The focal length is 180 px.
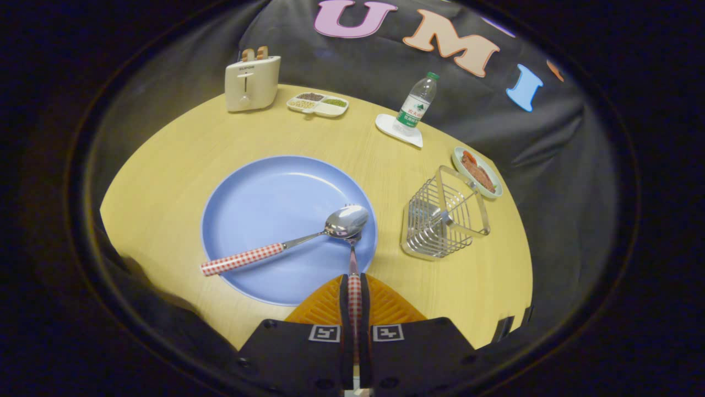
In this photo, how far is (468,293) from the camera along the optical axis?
0.698ft

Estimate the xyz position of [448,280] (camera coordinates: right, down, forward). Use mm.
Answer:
(134, 127, 220)

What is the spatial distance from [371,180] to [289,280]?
0.215 m

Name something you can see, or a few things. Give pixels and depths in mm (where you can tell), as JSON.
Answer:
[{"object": "spoon", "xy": [330, 229], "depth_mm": 189}, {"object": "blue plate", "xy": [259, 209], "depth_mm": 206}, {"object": "divided dish", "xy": [318, 103], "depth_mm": 399}, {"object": "water bottle", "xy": [417, 103]}, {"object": "wire cutlery holder", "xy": [443, 220]}, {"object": "fork", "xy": [353, 259]}]

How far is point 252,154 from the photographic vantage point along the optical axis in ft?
0.864

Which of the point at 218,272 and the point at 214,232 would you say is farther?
the point at 214,232

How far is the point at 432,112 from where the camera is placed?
0.554 meters

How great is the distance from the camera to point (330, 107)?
40.0 cm

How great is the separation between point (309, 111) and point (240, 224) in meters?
0.327

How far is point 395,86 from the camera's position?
50.3cm

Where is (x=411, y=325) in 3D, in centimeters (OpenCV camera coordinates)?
(2.5, 6.4, 6.4)

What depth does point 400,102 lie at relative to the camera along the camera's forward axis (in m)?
0.555

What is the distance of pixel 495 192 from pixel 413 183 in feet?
0.939

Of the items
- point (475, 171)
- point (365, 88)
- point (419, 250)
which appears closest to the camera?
point (419, 250)

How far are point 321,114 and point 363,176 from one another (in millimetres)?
231

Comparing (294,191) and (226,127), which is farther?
(226,127)

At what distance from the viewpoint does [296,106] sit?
367 mm

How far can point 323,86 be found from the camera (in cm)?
54.5
